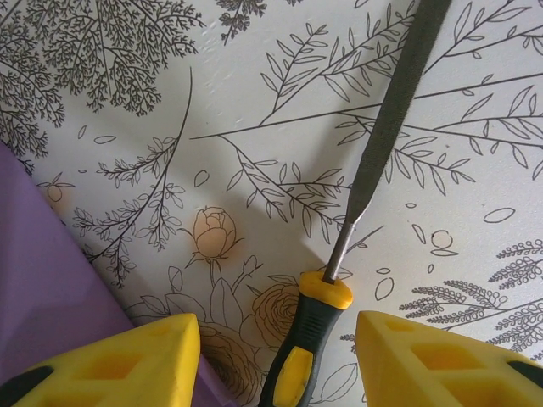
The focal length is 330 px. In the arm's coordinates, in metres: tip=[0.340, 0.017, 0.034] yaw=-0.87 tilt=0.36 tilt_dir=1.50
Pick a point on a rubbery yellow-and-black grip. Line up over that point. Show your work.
Rubbery yellow-and-black grip: at (310, 331)
Going straight down, the gripper lands at: (291, 298)
Error right in the picture ~ 0.008 m
Error up in the picture ~ -0.008 m
Picture right, in the arm's axes = (cos(yaw), sin(yaw)) = (cos(-0.87), sin(-0.87)) = (0.645, -0.764)
Picture up, in the arm's axes = (-sin(yaw), cos(yaw)) = (0.764, 0.645)
Move = error right * picture right + error up * picture up = 0.008 * (0.645, -0.764) + (-0.008) * (0.764, 0.645) = (-0.001, -0.011) m
Target = tip + move = (0.340, 0.017) + (-0.001, -0.011) = (0.339, 0.006) m
Distance to move = sqrt((-0.001)**2 + (-0.011)**2) = 0.011 m
Lined up to begin with (within 0.02 m)? 0.011 < 0.02, so yes
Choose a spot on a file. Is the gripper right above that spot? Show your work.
File: at (386, 127)
Going straight down, the gripper lands at: (291, 298)
Error right in the picture ~ 0.029 m
Error up in the picture ~ 0.056 m
Picture right, in the arm's axes = (cos(yaw), sin(yaw)) = (cos(-0.87), sin(-0.87)) = (0.645, -0.764)
Picture up, in the arm's axes = (-sin(yaw), cos(yaw)) = (0.764, 0.645)
Move = error right * picture right + error up * picture up = 0.029 * (0.645, -0.764) + 0.056 * (0.764, 0.645) = (0.061, 0.014) m
Target = tip + move = (0.340, 0.017) + (0.061, 0.014) = (0.401, 0.031) m
Distance to move = sqrt(0.061**2 + 0.014**2) = 0.063 m
Lined up (within 0.02 m)? 0.063 >= 0.02, so no
